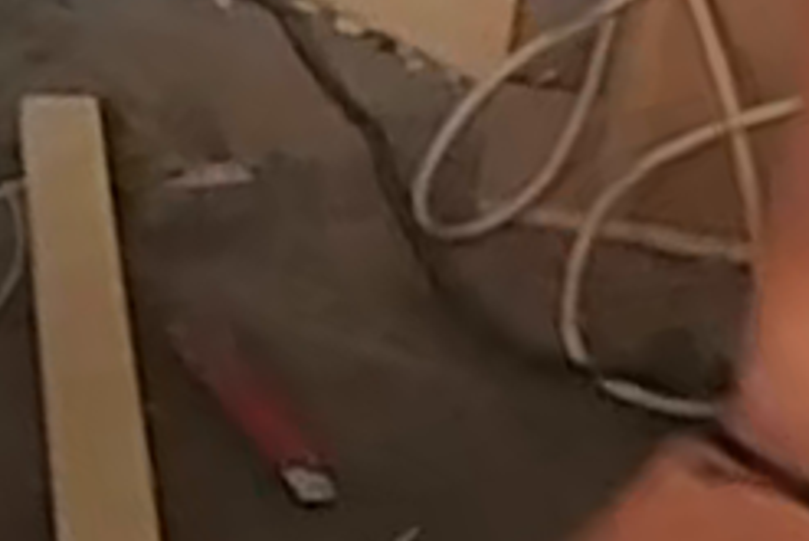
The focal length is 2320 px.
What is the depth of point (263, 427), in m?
1.316
